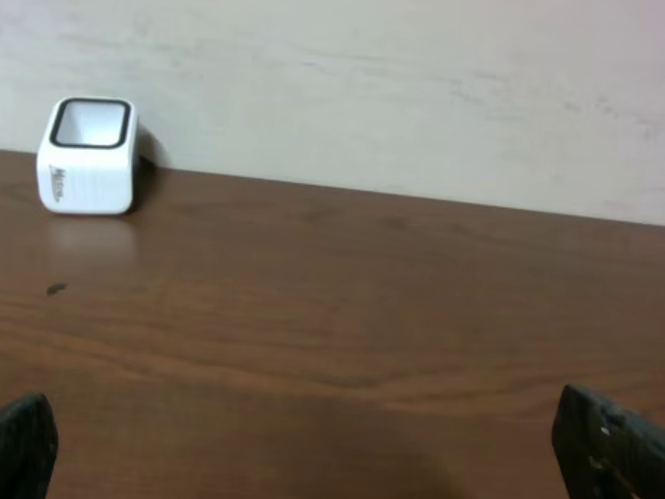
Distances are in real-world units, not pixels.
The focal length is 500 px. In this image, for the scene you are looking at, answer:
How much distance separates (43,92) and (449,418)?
0.543 meters

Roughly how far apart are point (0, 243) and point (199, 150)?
239 millimetres

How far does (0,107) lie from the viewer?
21.64 inches

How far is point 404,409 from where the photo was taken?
12.67 inches

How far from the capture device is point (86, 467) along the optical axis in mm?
252

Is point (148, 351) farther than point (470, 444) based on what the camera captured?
Yes

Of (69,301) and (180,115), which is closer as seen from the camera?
(69,301)

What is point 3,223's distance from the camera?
1.440 feet

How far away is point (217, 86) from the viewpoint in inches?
21.16

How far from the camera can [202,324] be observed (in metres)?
0.362

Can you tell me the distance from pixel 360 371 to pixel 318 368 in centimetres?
3.0

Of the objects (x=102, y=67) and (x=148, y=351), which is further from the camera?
(x=102, y=67)

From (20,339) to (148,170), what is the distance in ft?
0.988

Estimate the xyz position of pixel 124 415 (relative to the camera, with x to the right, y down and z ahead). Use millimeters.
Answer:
(-124, 99, 283)

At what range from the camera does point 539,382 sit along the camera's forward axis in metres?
0.362

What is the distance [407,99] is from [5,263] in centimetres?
42.2

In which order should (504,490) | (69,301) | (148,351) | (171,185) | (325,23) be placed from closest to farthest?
1. (504,490)
2. (148,351)
3. (69,301)
4. (325,23)
5. (171,185)

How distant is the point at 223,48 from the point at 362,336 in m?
0.342

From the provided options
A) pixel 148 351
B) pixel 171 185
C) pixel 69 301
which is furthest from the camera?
pixel 171 185

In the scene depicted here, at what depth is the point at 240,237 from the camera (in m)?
0.475

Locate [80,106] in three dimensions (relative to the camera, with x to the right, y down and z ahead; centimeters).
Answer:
(-25.9, -14.7, 48.8)

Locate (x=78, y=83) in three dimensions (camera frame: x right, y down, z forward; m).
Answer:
(-0.286, -0.187, 0.535)

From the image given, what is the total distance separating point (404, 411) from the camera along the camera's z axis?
1.052 feet
